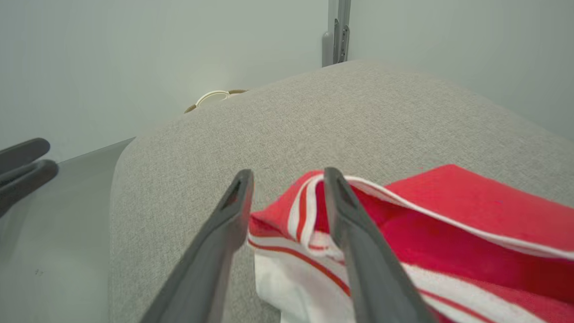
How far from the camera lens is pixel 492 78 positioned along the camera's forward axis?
56.0 centimetres

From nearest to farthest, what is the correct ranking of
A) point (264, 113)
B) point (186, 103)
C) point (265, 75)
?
point (264, 113) < point (186, 103) < point (265, 75)

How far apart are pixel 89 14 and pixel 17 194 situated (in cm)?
63.7

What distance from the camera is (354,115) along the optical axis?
1.009 ft

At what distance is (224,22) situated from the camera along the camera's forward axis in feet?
2.325

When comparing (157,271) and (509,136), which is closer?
(157,271)

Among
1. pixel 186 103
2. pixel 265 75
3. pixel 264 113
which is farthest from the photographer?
pixel 265 75

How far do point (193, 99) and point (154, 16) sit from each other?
26.1cm

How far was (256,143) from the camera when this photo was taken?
28.8cm

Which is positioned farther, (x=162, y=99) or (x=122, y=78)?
(x=162, y=99)

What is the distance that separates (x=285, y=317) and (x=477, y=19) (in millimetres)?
710

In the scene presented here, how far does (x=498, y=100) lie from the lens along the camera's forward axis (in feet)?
1.850

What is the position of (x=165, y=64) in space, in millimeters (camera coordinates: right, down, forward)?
(-361, -288, 706)

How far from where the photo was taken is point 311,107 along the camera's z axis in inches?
13.11

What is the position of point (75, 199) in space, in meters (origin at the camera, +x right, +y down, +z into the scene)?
(-0.554, 0.099, 0.616)

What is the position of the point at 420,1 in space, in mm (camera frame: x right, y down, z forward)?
(356, -425, 645)

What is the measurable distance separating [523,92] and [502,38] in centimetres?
12.3

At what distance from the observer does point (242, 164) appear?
26.6 centimetres

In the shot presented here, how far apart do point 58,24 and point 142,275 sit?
0.686m

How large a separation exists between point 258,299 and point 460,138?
0.253 metres

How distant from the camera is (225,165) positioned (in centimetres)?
26.9

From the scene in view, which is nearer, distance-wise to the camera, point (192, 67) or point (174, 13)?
point (174, 13)

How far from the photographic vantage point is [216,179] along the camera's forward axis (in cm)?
25.7
